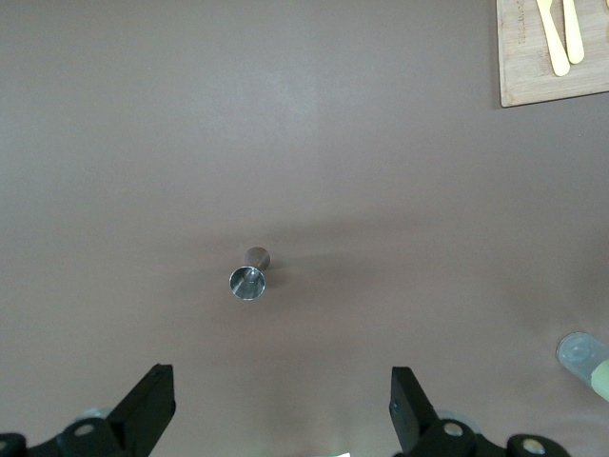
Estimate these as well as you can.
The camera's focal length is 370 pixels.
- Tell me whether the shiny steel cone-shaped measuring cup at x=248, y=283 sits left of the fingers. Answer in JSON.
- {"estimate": true}
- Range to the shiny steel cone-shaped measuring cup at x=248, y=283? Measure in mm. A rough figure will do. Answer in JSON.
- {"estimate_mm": 505}
